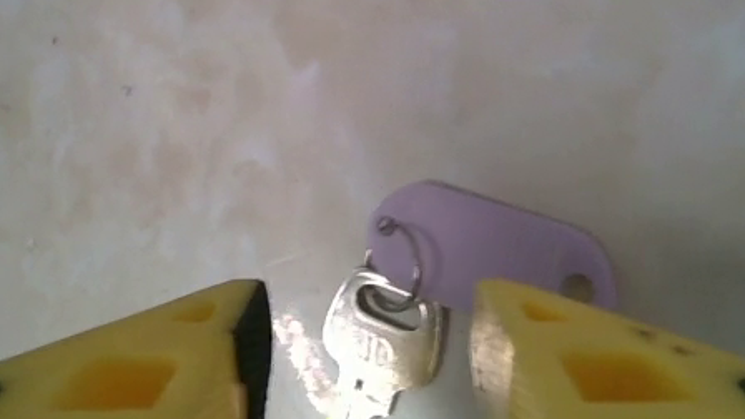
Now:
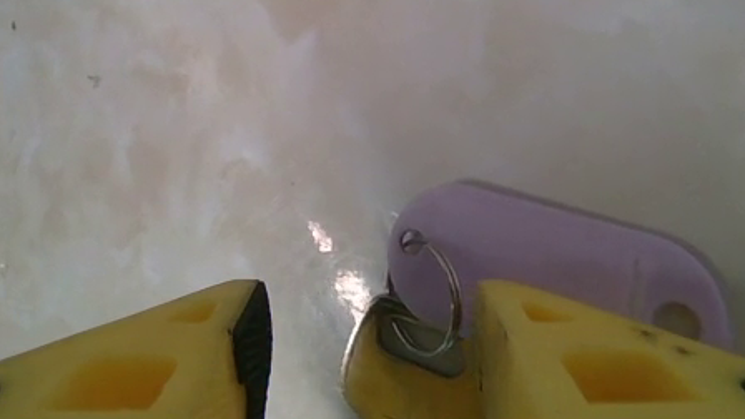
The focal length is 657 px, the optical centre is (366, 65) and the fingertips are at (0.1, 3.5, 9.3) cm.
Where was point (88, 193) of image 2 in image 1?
[115, 184]
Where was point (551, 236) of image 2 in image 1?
[492, 225]
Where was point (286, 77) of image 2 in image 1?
[294, 97]
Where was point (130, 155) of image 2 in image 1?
[155, 154]
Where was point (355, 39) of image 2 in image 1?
[351, 70]
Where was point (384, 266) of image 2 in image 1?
[363, 245]
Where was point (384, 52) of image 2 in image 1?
[374, 82]
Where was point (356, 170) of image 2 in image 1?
[346, 171]
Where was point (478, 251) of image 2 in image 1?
[438, 234]
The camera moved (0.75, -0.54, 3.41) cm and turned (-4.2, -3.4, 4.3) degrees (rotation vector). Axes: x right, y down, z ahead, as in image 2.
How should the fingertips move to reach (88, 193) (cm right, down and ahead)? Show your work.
In image 1: (115, 184)
Lens distortion: small
With the camera's turn undone = (115, 184) rotated by (4.2, 3.4, -4.3) degrees = (169, 149)
Disparity in x = 169 - 88 = 81 px
Pixels from centre = 169 - 366 = -197 px
Depth = (focal length * move right - pixels from centre * move ahead) / disparity = (657 * 0.75 - (-197) * 3.41) / 81 = (492.75 - (-671.77)) / 81 = 1164.52 / 81 = 14.4 cm
Right of the camera = (x - centre x) * depth / focal length = (88 - 366) * 14.4 / 657 = -6.1 cm
Down from the camera = (y - centre y) * depth / focal length = (193 - 65) * 14.4 / 657 = 2.8 cm
Offset = (right, down, depth) - fingertips = (-6.1, 2.8, 14.4) - (0.1, 3.5, 9.3) = (-6.2, -0.7, 5.1) cm
Between the fingers? no
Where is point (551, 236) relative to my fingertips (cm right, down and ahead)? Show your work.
In image 1: (492, 225)
Lens distortion: small
With the camera's turn undone = (492, 225) rotated by (4.2, 3.4, -4.3) degrees = (541, 165)
Disparity in y = 165 - 236 = -71 px
Pixels from centre = 165 - 65 = 100 px
Depth = (focal length * move down - pixels from centre * move ahead) / disparity = (657 * (-0.54) - 100 * 3.41) / (-71) = (-354.78 - 341) / (-71) = -695.78 / (-71) = 9.8 cm
Right of the camera = (x - centre x) * depth / focal length = (551 - 366) * 9.8 / 657 = 2.8 cm
Down from the camera = (y - centre y) * depth / focal length = (236 - 65) * 9.8 / 657 = 2.6 cm
Offset = (right, down, depth) - fingertips = (2.8, 2.6, 9.8) - (0.1, 3.5, 9.3) = (2.7, -0.9, 0.5) cm
Between the fingers? maybe
